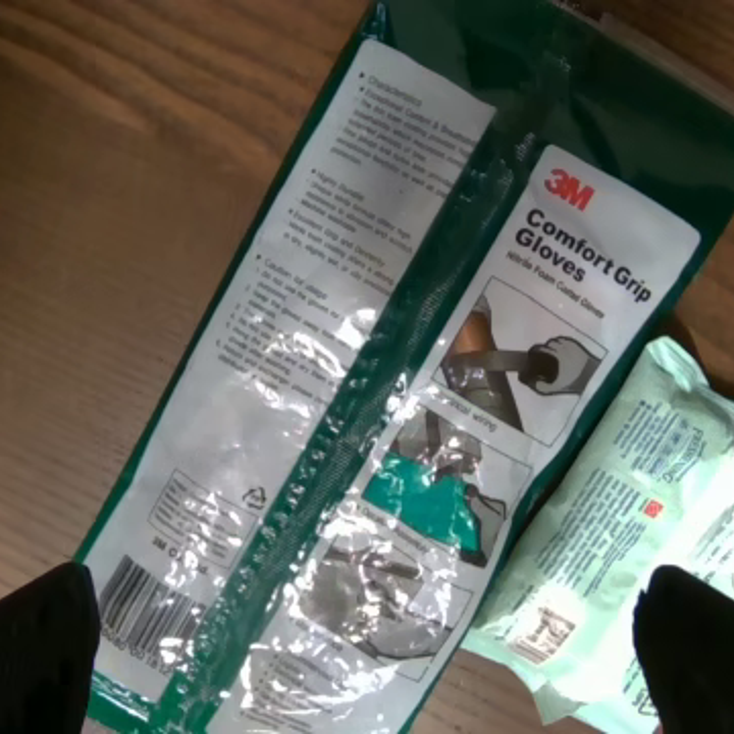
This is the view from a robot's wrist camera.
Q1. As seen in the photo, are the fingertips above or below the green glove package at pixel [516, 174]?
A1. below

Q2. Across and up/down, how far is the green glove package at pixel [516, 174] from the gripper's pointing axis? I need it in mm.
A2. right by 50 mm, up by 35 mm

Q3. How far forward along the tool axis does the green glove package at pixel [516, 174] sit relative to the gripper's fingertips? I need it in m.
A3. about 0.146 m

